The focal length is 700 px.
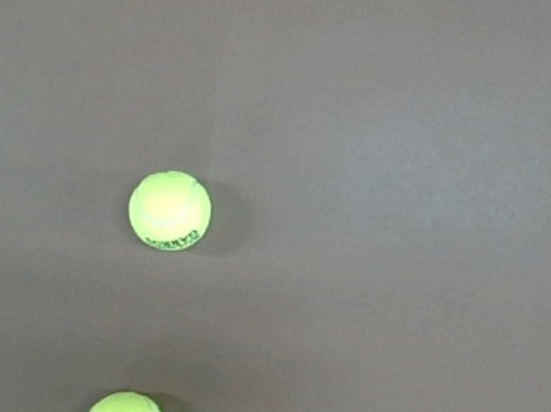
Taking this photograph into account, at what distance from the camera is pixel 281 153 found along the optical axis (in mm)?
629

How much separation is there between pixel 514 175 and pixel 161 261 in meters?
0.33

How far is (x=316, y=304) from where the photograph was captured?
0.62 meters

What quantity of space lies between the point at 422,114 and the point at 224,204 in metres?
0.20

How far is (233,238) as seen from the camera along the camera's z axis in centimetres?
62.9

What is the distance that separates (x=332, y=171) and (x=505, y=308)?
7.84 inches

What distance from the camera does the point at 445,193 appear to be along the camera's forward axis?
2.031ft

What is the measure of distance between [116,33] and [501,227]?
38.8 centimetres

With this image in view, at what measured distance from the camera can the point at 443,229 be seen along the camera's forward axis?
2.029 ft

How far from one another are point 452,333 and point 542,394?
0.327 ft

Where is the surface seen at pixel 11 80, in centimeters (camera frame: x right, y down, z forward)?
(-23.4, -11.2, 64.3)

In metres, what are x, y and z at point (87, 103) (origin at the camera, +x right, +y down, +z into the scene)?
(-0.167, -0.091, 0.640)

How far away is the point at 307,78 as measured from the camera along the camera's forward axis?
0.63 m

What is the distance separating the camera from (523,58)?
0.62m

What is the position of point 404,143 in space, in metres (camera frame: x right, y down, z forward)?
(0.116, -0.057, 0.622)

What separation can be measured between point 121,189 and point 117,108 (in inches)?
2.86

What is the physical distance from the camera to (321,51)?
2.061ft

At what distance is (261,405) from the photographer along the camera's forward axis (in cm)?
62.4
